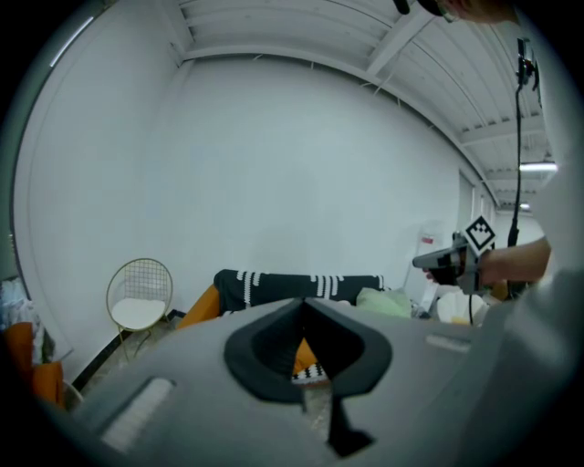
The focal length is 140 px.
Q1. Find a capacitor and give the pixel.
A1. not in the image

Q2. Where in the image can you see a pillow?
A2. (x=384, y=302)

